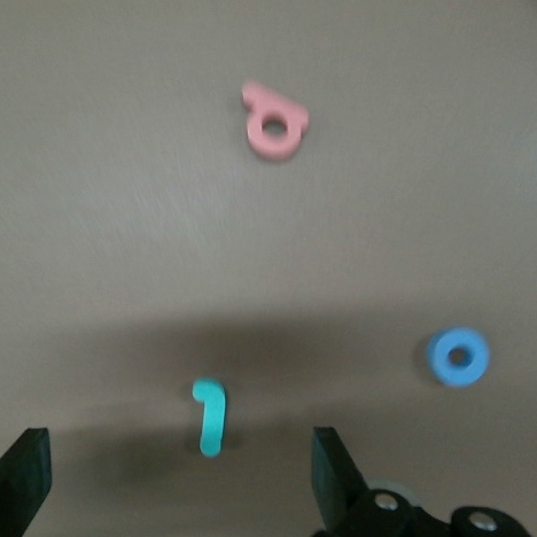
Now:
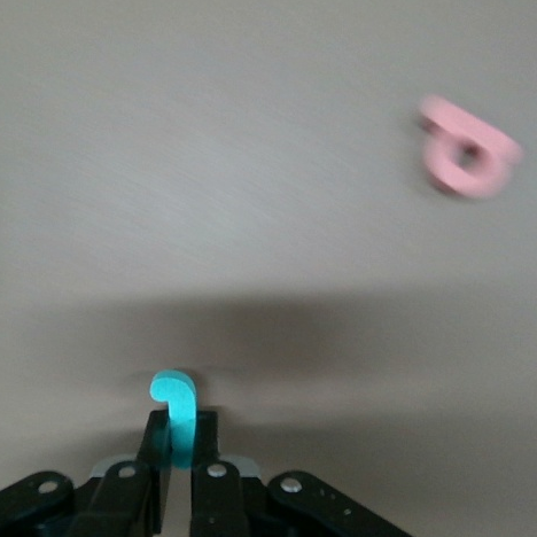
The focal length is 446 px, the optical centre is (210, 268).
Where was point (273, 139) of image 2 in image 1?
[133, 122]
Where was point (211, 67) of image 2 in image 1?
[83, 67]
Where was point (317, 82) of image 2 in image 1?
[166, 77]
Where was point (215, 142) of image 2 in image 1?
[88, 126]
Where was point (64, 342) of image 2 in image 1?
out of view
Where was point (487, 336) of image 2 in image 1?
[304, 270]
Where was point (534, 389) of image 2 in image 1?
[341, 309]
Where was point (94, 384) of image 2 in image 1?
out of view
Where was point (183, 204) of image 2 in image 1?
[64, 176]
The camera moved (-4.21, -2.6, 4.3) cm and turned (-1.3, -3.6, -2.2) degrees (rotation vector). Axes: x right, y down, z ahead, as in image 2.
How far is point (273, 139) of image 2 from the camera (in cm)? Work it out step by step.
In image 1: (133, 122)
Lens distortion: small
Corrected for the turn = (133, 122) rotated by (1.3, 3.6, 2.2) degrees = (167, 110)
Disparity in x = 167 - 273 = -106 px
Pixels from centre = 167 - 210 = -43 px
Depth = (focal length * move right - pixels from centre * move ahead) / disparity = (446 * (-4.21) - (-43) * 4.3) / (-106) = (-1877.66 - (-184.9)) / (-106) = -1692.76 / (-106) = 16.0 cm
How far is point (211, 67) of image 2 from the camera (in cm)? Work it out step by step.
In image 1: (83, 67)
Lens distortion: small
Corrected for the turn = (83, 67) rotated by (1.3, 3.6, 2.2) degrees = (120, 54)
Disparity in x = 120 - 211 = -91 px
Pixels from centre = 120 - 210 = -90 px
Depth = (focal length * move right - pixels from centre * move ahead) / disparity = (446 * (-4.21) - (-90) * 4.3) / (-91) = (-1877.66 - (-387)) / (-91) = -1490.66 / (-91) = 16.4 cm
